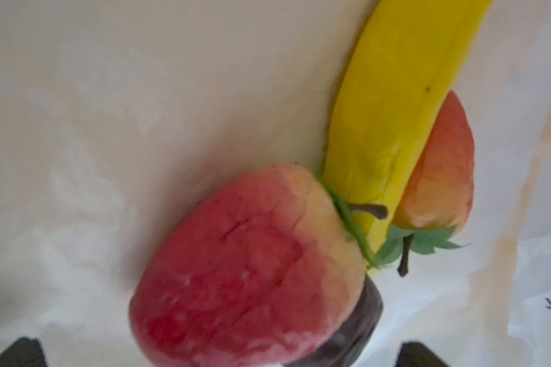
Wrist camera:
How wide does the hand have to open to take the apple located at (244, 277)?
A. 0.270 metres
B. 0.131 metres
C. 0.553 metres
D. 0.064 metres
D
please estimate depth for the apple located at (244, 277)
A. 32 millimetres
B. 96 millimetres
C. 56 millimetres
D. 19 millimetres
B
